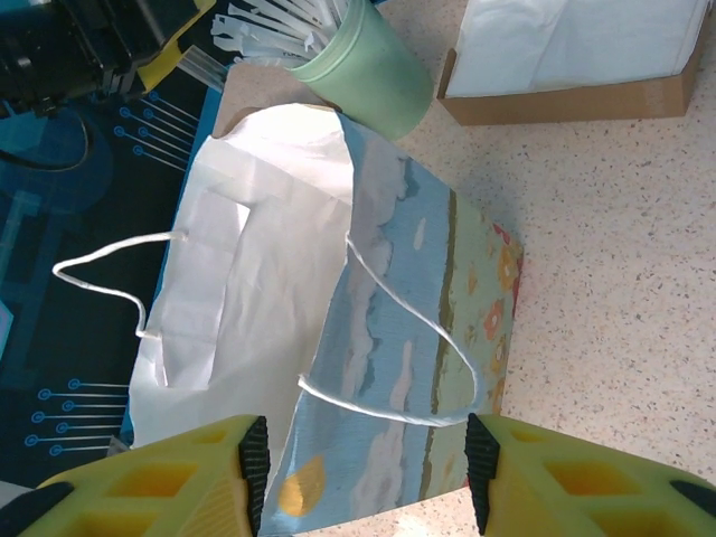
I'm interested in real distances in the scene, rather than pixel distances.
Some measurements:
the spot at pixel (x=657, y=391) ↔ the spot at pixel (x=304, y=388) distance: 11.2 inches
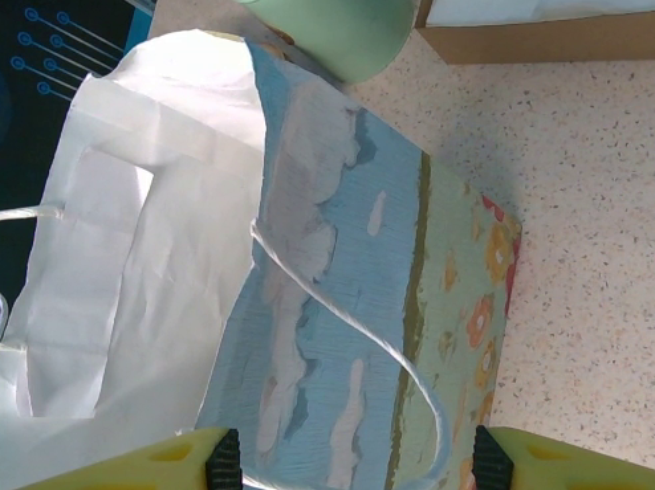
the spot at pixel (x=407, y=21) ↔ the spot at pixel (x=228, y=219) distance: 10.9 inches
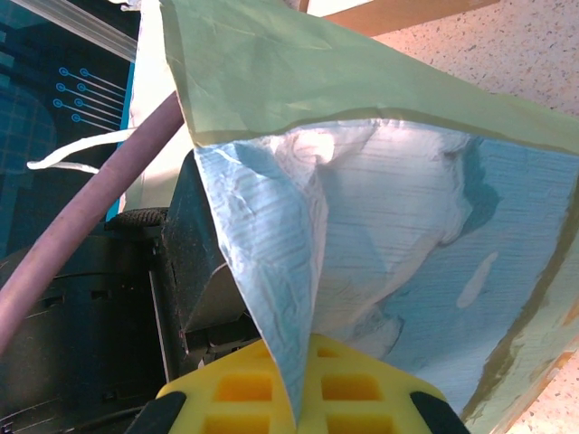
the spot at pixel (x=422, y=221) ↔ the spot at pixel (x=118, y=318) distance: 4.3 inches
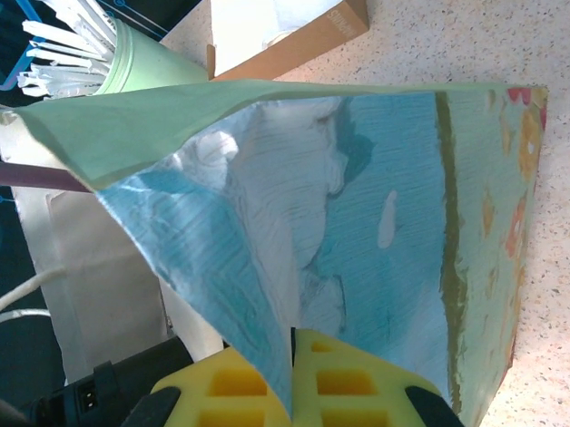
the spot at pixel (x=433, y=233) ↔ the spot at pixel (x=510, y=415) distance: 9.1 inches
